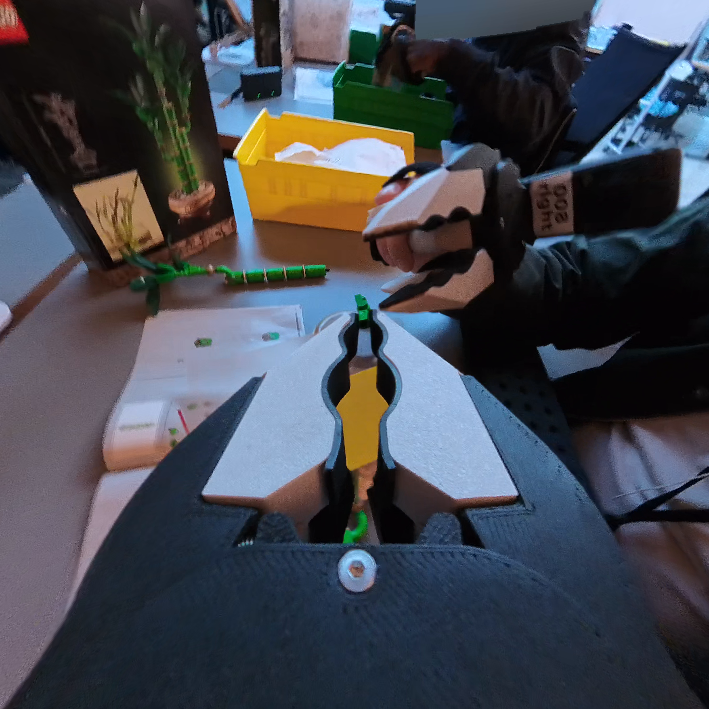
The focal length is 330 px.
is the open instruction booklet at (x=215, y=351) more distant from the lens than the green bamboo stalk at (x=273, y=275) No.
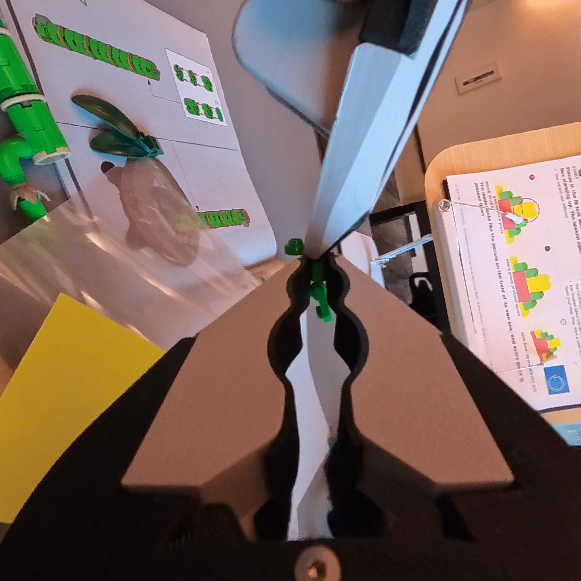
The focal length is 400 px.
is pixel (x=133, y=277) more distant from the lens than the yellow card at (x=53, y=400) Yes.
